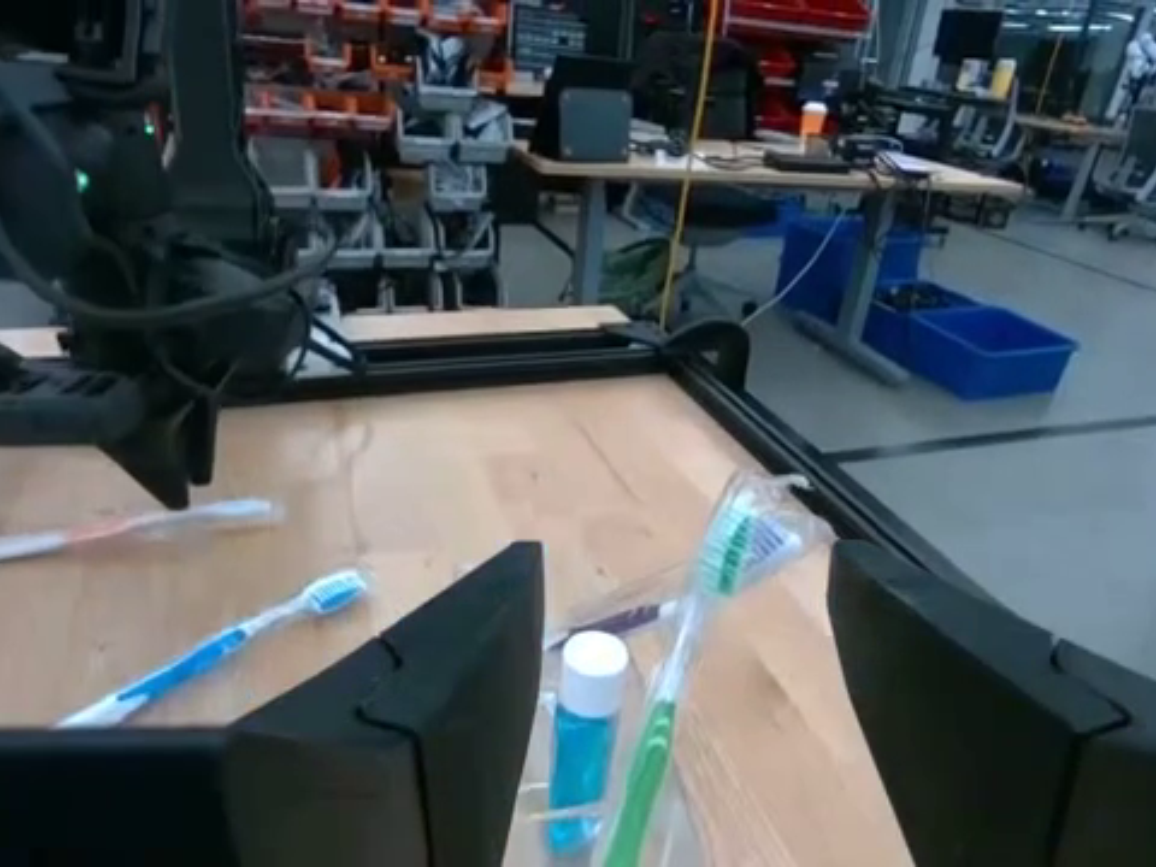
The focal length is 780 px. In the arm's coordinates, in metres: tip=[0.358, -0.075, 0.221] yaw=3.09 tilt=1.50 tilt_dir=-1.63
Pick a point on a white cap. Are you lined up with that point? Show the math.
White cap: at (593, 675)
Where the gripper would land if lowered straight down: below the image
Offset right in the image ≈ -0.008 m
Offset up in the image ≈ 0.111 m
Image right, in the arm's axes = (cos(yaw), sin(yaw)) = (cos(3.09), sin(3.09)) = (-0.999, 0.052)
Image up, in the arm's axes = (-sin(yaw), cos(yaw)) = (-0.052, -0.999)
Move = offset right × image right + offset up × image up = -0.008 × (-0.999, 0.052) + 0.111 × (-0.052, -0.999) = (0.002, -0.111) m
New position = tip + move = (0.358, -0.075) + (0.002, -0.111) = (0.360, -0.186) m
Length of the move = √(0.002² + (-0.111)²) = 0.111 m
Lined up (within 0.02 m)? 0.111 ≥ 0.02, so no
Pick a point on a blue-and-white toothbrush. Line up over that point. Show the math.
Blue-and-white toothbrush: at (326, 598)
Where the gripper would land if lowered straight down: below the image
Offset right in the image ≈ -0.146 m
Offset up in the image ≈ 0.241 m
Image right, in the arm's axes = (cos(yaw), sin(yaw)) = (cos(3.09), sin(3.09)) = (-0.999, 0.052)
Image up, in the arm's axes = (-sin(yaw), cos(yaw)) = (-0.052, -0.999)
Move = offset right × image right + offset up × image up = -0.146 × (-0.999, 0.052) + 0.241 × (-0.052, -0.999) = (0.133, -0.248) m
New position = tip + move = (0.358, -0.075) + (0.133, -0.248) = (0.491, -0.323) m
Length of the move = √(0.133² + (-0.248)²) = 0.281 m
Lined up already (within 0.02 m)? 0.281 ≥ 0.02, so no
